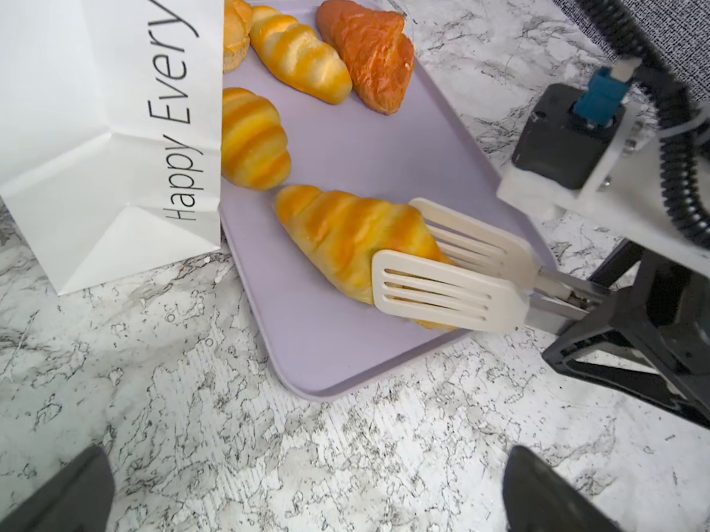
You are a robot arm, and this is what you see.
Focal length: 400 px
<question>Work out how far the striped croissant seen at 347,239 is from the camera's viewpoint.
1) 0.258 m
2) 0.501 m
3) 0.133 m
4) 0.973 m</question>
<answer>1)</answer>
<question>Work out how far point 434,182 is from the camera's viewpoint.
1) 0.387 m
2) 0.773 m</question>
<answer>1)</answer>
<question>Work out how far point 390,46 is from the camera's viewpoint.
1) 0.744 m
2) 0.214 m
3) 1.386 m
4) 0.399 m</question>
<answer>4)</answer>
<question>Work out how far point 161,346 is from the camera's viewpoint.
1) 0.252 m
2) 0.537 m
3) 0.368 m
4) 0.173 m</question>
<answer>1)</answer>
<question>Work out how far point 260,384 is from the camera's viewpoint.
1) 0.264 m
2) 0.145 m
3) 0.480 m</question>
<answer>1)</answer>
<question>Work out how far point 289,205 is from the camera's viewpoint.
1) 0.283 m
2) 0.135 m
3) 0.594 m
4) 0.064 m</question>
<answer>1)</answer>
